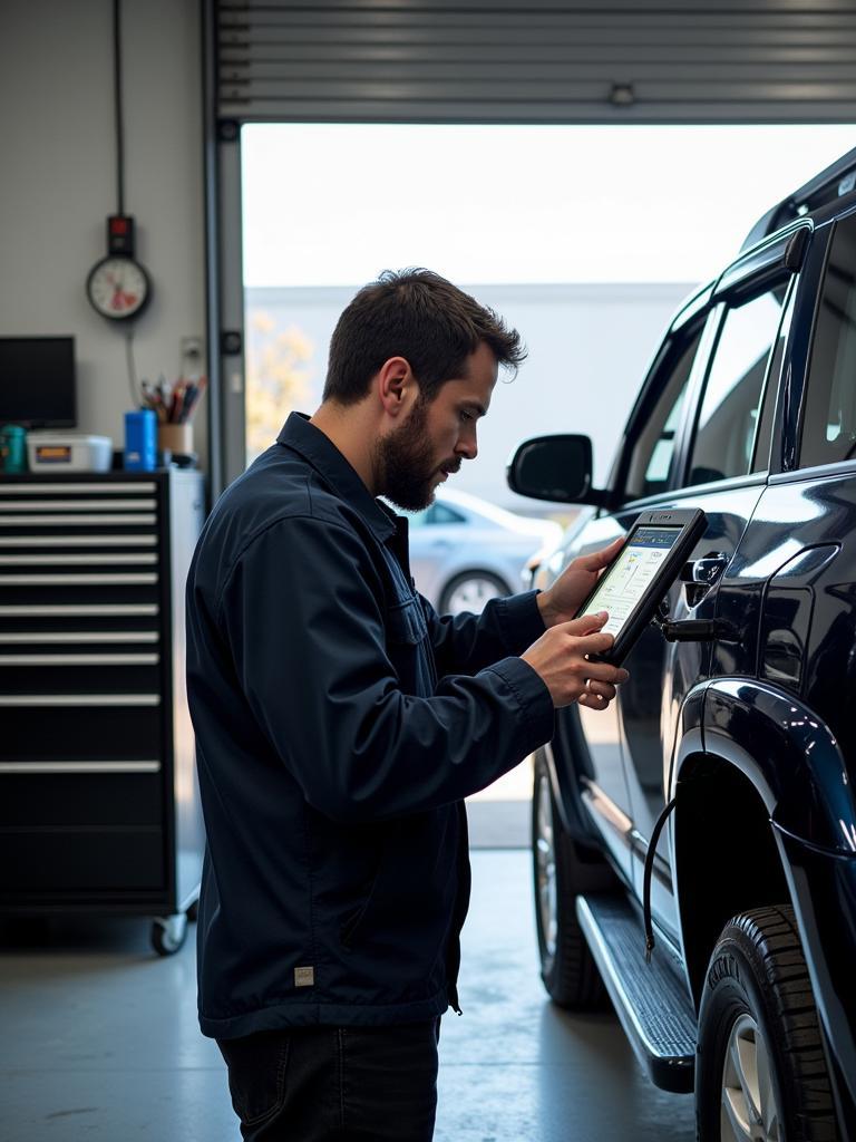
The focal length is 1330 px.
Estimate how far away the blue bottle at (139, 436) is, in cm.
443.4
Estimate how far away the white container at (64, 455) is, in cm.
436.7
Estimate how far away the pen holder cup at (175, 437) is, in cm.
462.1
